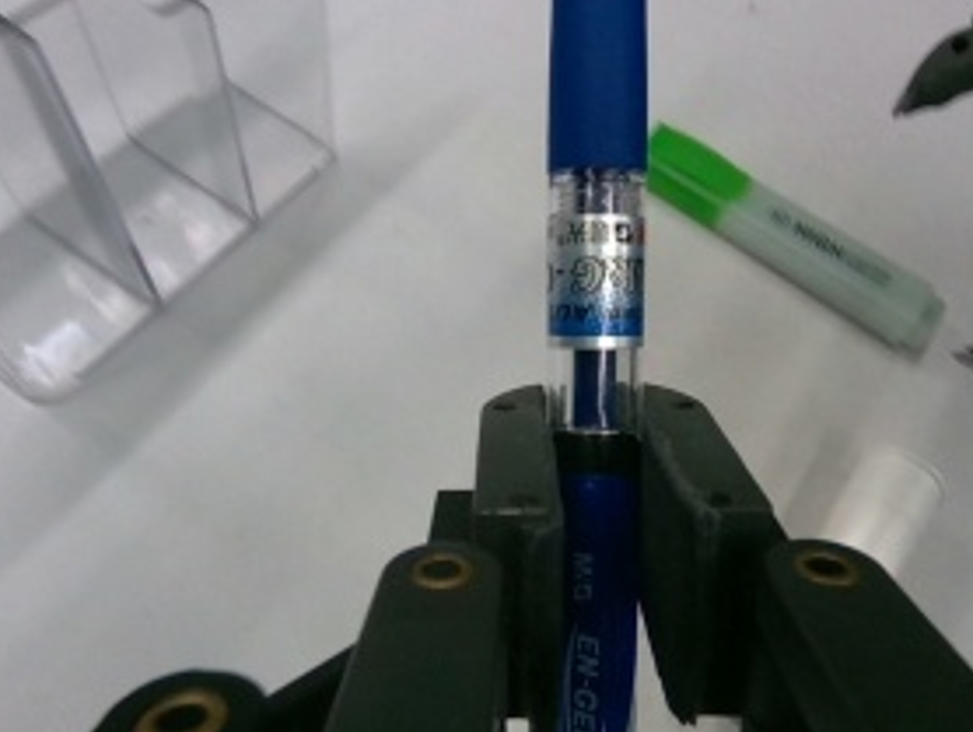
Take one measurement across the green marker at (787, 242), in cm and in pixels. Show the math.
Actual span ≈ 2.3 cm
Edges: (772, 268), (807, 211)
Span in pixels = √((807 − 772)² + (268 − 211)²) = 67 px
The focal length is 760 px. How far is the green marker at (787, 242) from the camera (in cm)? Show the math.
Distance = focal length × actual span / span in pixels = 760 × 2.3 / 67 = 26.1 cm
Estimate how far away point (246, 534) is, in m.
0.203
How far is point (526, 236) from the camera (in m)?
0.262
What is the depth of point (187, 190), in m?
0.207
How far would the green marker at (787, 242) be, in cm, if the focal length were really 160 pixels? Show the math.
Distance = focal length × actual span / span in pixels = 160 × 2.3 / 67 = 5.5 cm
